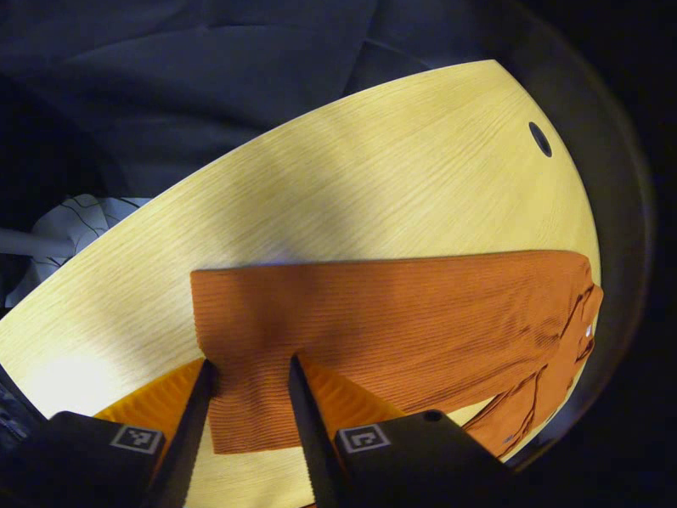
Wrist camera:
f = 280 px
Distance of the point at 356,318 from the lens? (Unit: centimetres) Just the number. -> 13.9
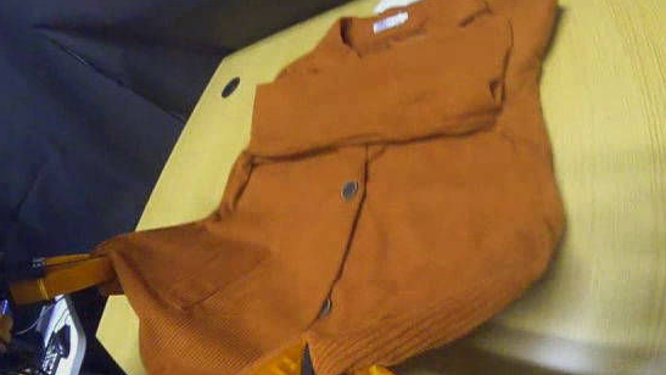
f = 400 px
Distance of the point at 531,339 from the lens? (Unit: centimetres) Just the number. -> 21.2
